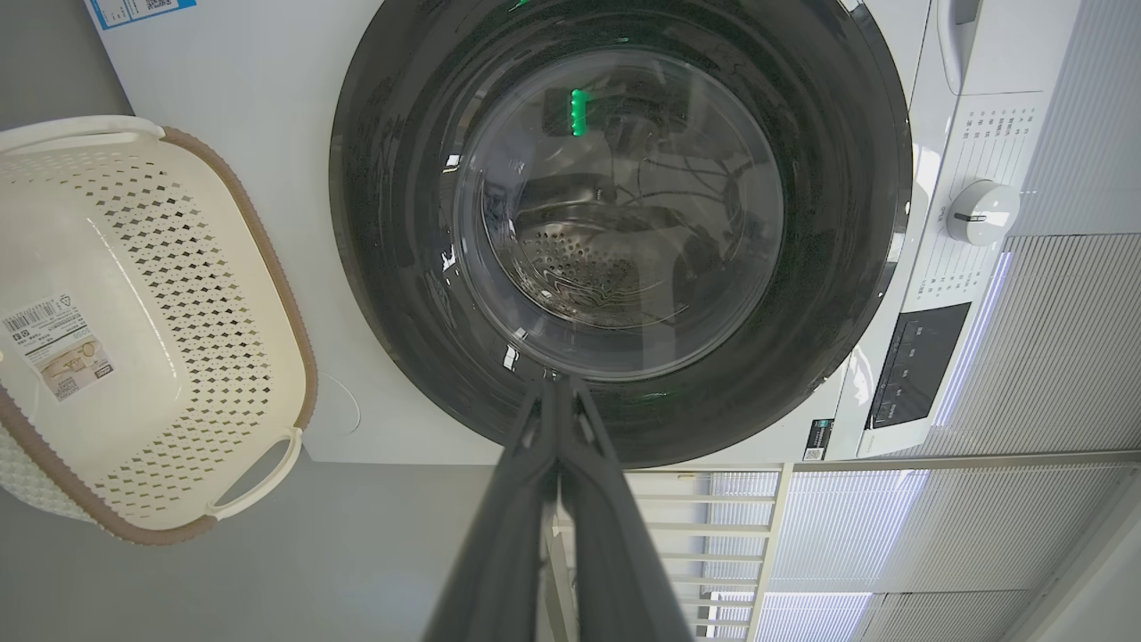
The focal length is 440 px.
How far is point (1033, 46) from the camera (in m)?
0.28
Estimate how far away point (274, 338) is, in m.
0.42
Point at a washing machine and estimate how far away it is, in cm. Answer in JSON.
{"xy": [600, 190], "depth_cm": 38.4}
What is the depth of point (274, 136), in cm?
36.0
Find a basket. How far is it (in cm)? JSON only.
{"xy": [160, 373], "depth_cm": 39.7}
